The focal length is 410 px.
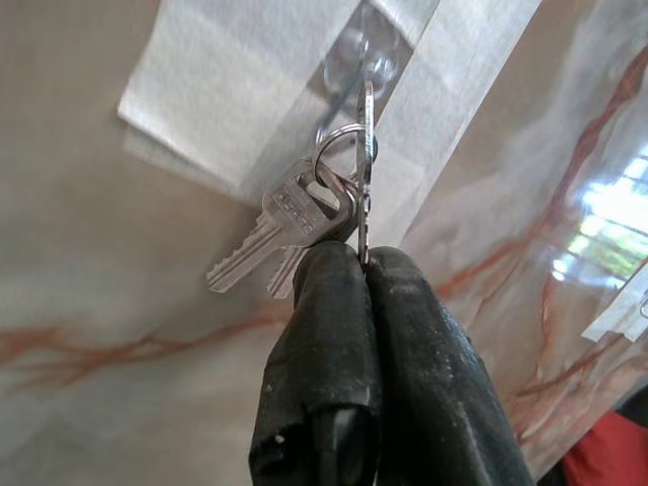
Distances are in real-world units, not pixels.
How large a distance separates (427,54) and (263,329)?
0.323ft

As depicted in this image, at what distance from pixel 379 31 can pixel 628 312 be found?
0.30m

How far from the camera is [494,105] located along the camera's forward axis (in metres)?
0.13

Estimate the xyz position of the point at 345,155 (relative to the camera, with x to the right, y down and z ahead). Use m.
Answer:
(0.008, -0.023, 0.117)

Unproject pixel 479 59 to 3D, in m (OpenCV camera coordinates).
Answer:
(0.048, -0.053, 0.119)

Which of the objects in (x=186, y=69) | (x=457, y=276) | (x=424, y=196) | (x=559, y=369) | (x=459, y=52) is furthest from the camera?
(x=559, y=369)

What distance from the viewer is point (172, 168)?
9.7 centimetres

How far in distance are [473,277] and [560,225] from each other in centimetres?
5.5

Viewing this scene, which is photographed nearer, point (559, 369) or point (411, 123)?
point (411, 123)

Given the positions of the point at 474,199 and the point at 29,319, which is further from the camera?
the point at 474,199

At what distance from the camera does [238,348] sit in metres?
0.13

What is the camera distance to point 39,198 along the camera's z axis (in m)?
0.09

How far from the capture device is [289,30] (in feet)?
0.31

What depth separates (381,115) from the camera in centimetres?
11.4

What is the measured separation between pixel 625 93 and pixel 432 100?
0.11 meters

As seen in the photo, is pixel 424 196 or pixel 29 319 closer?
pixel 29 319

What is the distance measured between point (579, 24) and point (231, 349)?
15.8 cm

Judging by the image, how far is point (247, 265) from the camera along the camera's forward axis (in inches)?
4.59

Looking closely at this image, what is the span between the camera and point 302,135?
107 millimetres

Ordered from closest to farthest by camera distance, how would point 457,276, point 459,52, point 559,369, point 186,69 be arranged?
point 186,69 < point 459,52 < point 457,276 < point 559,369

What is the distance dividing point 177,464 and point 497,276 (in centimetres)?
15.8

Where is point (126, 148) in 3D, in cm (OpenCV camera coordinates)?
(-4.3, -2.0, 9.0)

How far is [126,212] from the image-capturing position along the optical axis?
0.317ft
